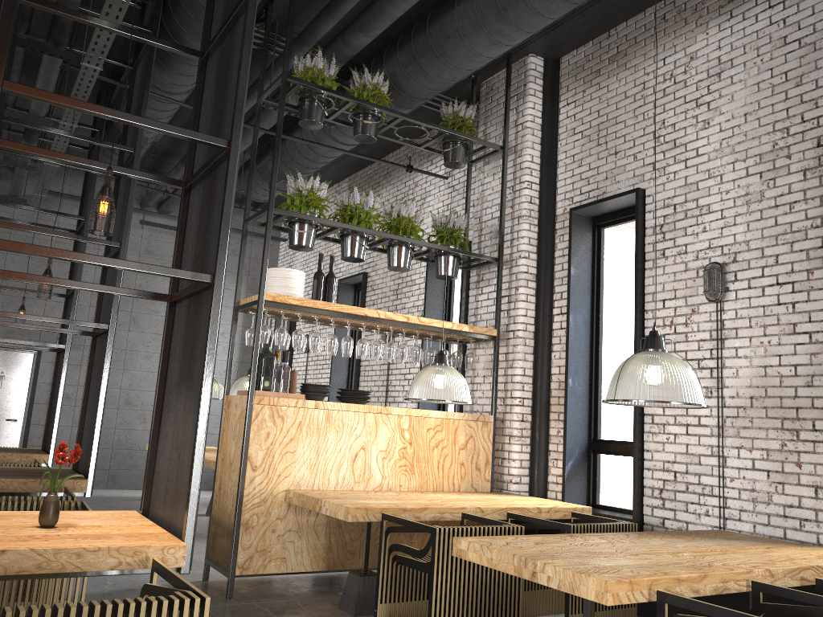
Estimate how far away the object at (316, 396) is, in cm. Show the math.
Edges: (304, 396), (328, 397)
Real size ≈ 19.2 cm
Apparent size = sqrt((328 - 304)^2 + (397 - 396)^2) = 24 px
Focal length ≈ 710 px
Distance from the camera = focal length * real size / apparent size = 710 * 19.2 / 24 = 568.0 cm
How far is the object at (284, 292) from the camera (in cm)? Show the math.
Edges: (266, 292), (303, 293)
Real size ≈ 30.6 cm
Apparent size = sqrt((303 - 266)^2 + (293 - 292)^2) = 37 px
Distance from the camera = focal length * real size / apparent size = 710 * 30.6 / 37 = 587.2 cm
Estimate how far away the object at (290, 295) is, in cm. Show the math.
Edges: (266, 292), (303, 296)
Real size ≈ 30.8 cm
Apparent size = sqrt((303 - 266)^2 + (296 - 292)^2) = 37 px
Distance from the camera = focal length * real size / apparent size = 710 * 30.8 / 37 = 591.0 cm
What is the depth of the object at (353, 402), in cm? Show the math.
Edges: (337, 401), (369, 401)
Real size ≈ 27.3 cm
Apparent size = 369 - 337 = 32 px
Distance from the camera = focal length * real size / apparent size = 710 * 27.3 / 32 = 605.7 cm
